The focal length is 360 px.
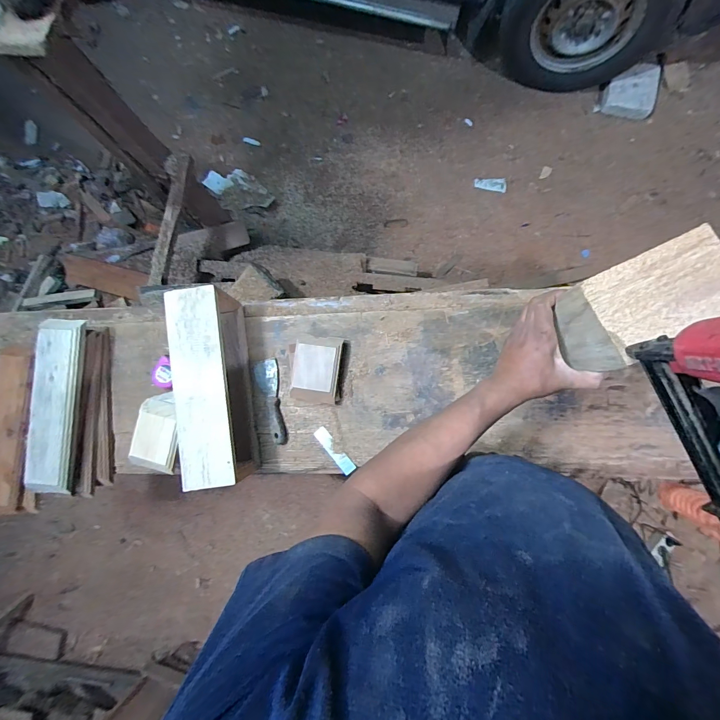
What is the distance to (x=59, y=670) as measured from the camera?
1406mm

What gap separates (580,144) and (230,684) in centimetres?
212.0

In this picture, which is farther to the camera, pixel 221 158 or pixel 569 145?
pixel 221 158

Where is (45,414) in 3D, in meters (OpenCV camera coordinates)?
(-0.721, 0.126, 0.816)

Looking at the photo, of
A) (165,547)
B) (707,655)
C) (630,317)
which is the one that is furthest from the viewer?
(165,547)

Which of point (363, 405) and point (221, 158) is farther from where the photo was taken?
point (221, 158)

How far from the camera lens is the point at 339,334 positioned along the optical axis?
85.1 cm

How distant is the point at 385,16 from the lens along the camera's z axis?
167.2 centimetres

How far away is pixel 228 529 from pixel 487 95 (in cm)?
225.1

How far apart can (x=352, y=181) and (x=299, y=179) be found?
0.263m

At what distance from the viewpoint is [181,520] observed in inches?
58.19

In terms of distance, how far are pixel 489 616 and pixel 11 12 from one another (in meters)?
0.893

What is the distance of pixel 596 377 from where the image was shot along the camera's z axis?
0.452m

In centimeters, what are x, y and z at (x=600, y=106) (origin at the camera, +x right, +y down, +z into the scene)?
(113.3, -119.4, 167.9)

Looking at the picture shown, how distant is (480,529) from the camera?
0.330 metres

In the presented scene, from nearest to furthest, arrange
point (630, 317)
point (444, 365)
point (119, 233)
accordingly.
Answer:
point (630, 317) → point (444, 365) → point (119, 233)

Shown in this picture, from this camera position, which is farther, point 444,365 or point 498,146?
point 498,146

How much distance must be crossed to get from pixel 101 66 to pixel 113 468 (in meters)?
2.238

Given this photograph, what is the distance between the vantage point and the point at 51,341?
840 mm

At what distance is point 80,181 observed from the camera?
1677 millimetres

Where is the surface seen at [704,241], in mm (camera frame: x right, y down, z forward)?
(374, -129, 388)

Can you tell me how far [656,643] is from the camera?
0.213 meters

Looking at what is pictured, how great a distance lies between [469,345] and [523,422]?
0.201m
